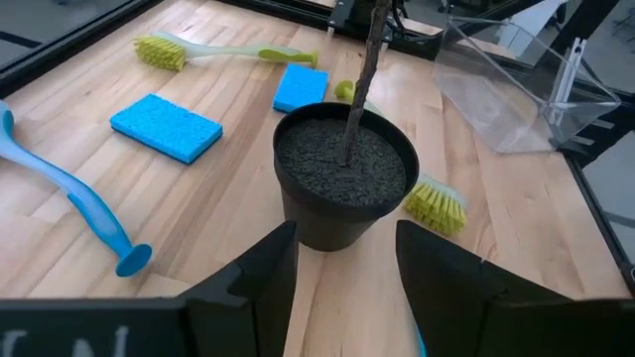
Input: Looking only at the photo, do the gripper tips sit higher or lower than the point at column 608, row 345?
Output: higher
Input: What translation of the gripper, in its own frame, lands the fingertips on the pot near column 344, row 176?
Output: right by 0.9 centimetres, then down by 3.0 centimetres, then forward by 15.1 centimetres
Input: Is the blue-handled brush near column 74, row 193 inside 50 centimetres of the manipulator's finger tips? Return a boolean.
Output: true
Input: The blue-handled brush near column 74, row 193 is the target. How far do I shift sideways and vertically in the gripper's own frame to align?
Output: left by 22.2 centimetres, then down by 4.8 centimetres
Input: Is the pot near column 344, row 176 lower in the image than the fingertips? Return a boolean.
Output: false
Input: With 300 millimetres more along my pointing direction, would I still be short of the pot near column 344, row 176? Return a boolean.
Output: false
